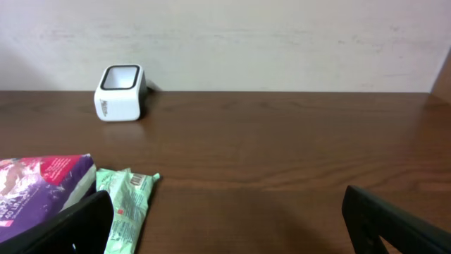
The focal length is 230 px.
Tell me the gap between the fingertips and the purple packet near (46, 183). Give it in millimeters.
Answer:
250
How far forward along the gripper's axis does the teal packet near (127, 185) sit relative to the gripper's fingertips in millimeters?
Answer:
152
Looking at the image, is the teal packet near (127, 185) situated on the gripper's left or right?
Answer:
left
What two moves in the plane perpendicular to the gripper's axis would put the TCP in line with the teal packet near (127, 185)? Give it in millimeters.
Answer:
left by 119, down by 112
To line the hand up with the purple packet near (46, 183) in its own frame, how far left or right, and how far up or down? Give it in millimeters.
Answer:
left by 196, down by 89
